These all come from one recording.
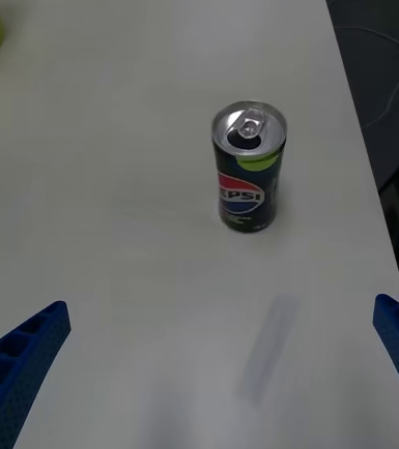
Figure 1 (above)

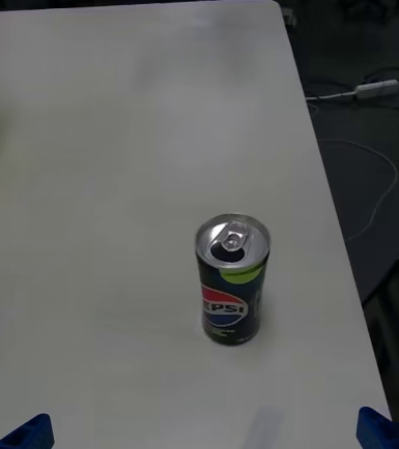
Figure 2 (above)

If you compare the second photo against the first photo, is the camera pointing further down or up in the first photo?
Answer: down
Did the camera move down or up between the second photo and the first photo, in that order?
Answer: down
